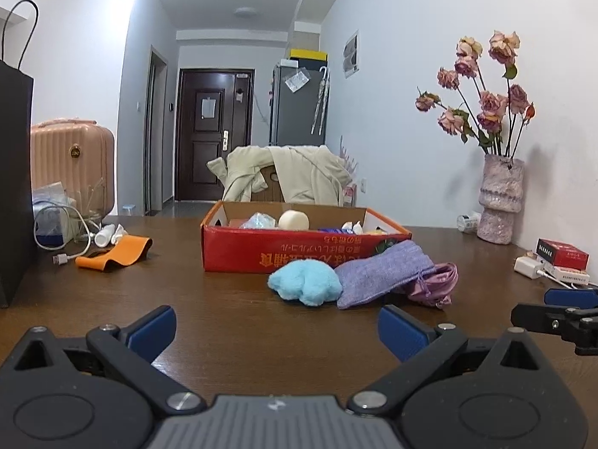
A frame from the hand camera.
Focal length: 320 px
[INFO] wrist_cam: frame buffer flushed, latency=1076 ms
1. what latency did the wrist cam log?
1076 ms
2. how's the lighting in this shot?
Bright and fairly even
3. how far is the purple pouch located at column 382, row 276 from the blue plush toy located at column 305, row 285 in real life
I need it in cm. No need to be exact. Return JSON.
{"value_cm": 10}
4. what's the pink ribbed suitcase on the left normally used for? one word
Travel
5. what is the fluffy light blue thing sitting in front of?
It's on the table in front of the big red cardboard box.
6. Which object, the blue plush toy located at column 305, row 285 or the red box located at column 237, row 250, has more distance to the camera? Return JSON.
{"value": "red box"}
